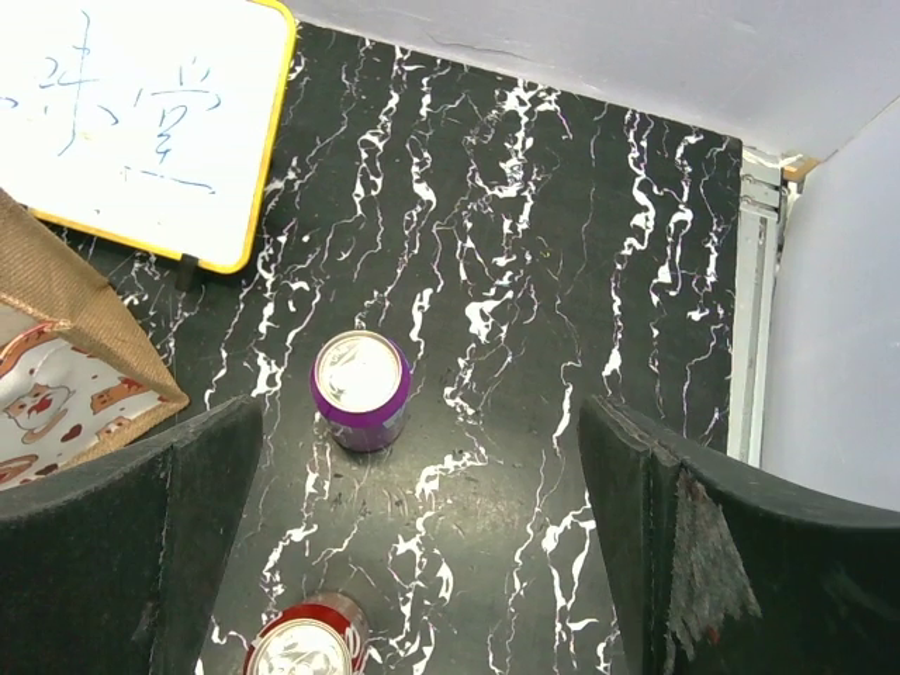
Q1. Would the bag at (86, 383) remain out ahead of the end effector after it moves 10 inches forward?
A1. No

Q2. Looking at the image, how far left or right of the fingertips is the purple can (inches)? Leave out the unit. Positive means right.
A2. -1.8

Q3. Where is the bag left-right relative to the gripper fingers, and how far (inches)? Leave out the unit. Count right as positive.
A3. -8.9

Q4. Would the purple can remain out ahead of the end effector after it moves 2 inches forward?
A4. Yes

